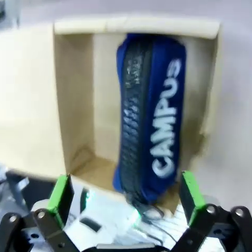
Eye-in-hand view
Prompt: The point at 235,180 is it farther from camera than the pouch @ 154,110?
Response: Yep.

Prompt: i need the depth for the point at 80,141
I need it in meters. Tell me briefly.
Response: The point at 80,141 is at a depth of 0.310 m.

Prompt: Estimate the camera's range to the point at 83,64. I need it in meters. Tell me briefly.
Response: The camera depth at the point at 83,64 is 0.271 m.

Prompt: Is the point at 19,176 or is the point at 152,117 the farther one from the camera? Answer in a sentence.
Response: Of the pair the point at 19,176 and the point at 152,117, the one farther out is the point at 19,176.

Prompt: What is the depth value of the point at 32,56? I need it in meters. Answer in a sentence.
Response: From the viewpoint of this photo, the point at 32,56 is 0.225 m away.

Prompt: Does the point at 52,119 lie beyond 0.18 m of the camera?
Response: Yep.

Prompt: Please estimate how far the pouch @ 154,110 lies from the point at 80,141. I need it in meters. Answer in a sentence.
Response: The distance of the pouch @ 154,110 from the point at 80,141 is about 0.161 m.

